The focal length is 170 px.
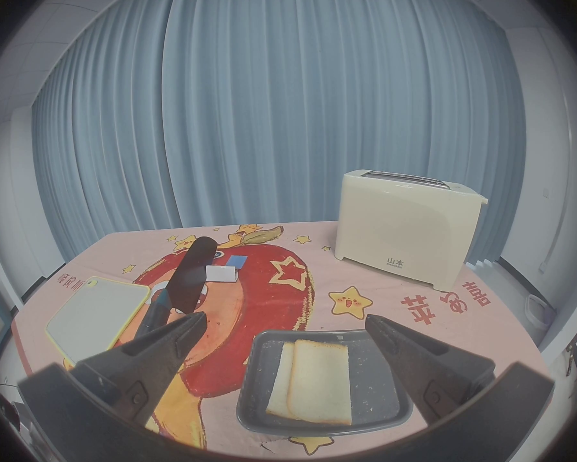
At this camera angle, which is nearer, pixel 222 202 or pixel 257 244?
pixel 257 244

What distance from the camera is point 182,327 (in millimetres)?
67

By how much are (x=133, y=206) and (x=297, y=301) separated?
1437 mm

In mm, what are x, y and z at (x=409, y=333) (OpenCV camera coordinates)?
(59, 49, 62)

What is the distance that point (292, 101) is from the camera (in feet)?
2.371

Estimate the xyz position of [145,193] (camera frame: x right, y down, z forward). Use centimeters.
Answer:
(-98.1, -26.5, 92.0)

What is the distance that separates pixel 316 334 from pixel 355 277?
0.442 ft

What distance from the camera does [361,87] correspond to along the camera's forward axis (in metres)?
0.672

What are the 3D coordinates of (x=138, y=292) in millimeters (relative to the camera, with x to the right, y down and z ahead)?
(-277, 113, 233)

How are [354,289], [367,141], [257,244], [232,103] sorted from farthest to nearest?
[367,141] > [232,103] > [257,244] > [354,289]

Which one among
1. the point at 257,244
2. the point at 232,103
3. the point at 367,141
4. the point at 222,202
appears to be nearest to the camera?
the point at 257,244

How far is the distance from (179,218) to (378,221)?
117.9 centimetres

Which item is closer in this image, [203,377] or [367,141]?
[203,377]

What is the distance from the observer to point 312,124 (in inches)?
30.42

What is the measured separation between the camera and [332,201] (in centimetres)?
96.1

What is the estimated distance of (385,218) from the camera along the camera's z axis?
9.23 inches

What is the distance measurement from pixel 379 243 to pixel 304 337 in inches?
7.28

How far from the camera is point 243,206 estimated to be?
98.3cm

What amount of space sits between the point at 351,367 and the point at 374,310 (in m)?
0.091

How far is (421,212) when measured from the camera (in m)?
0.198

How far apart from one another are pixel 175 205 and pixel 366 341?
1211 mm

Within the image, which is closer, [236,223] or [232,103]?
[232,103]

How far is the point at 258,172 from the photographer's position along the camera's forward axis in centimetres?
89.2
